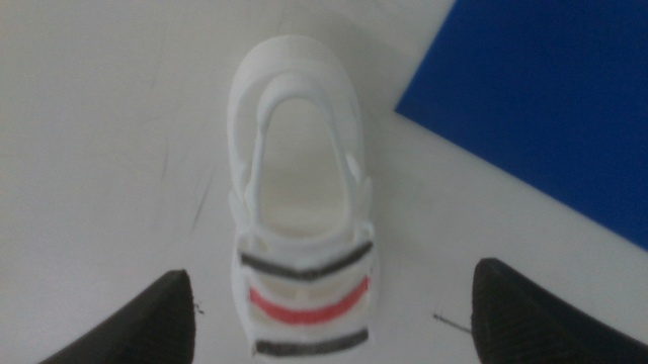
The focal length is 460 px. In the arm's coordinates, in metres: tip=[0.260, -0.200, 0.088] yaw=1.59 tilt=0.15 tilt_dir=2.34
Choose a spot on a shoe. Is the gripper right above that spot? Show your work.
Shoe: pixel (305, 262)
Spot straight below the gripper: (320, 216)
Error right in the picture ≈ -0.007 m
Error up in the picture ≈ -0.011 m
Picture right, in the arm's axes = (cos(yaw), sin(yaw)) = (cos(1.59), sin(1.59)) = (-0.019, 1.000)
Picture up, in the arm's axes = (-sin(yaw), cos(yaw)) = (-1.000, -0.019)
Move = error right × picture right + error up × picture up = -0.007 × (-0.019, 1.000) + (-0.011) × (-1.000, -0.019) = (0.011, -0.007) m
Target = tip + move = (0.260, -0.200) + (0.011, -0.007) = (0.271, -0.207) m
Distance to move = √(0.011² + (-0.007)²) = 0.013 m
Lined up (within 0.02 m)? 0.013 < 0.02, so yes
